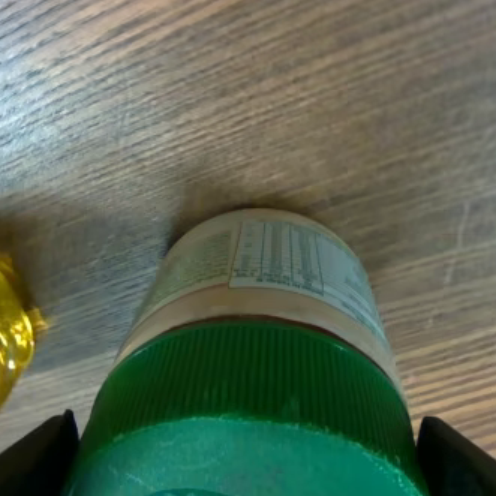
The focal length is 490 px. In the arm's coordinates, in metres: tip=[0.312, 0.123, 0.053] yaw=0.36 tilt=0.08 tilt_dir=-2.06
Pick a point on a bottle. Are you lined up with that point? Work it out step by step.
Bottle: pixel (249, 438)
Spot straight below the gripper: (259, 276)
Offset right in the picture ~ 0.002 m
Offset up in the picture ~ 0.022 m, after correcting for the viewing angle (in raw pixels, the point is below the landing spot)
Picture right, in the arm's axes = (cos(yaw), sin(yaw)) = (cos(0.36), sin(0.36)) = (0.936, 0.352)
Picture up, in the arm's axes = (-sin(yaw), cos(yaw)) = (-0.352, 0.936)
Move = offset right * picture right + offset up * picture up = 0.002 * (0.936, 0.352) + 0.022 * (-0.352, 0.936) = (-0.006, 0.021) m
Goal = tip + move = (0.312, 0.123) + (-0.006, 0.021) = (0.306, 0.144) m
Length of the move = sqrt((-0.006)**2 + 0.021**2) = 0.022 m
Lined up (within 0.02 m)? 0.022 >= 0.02, so no
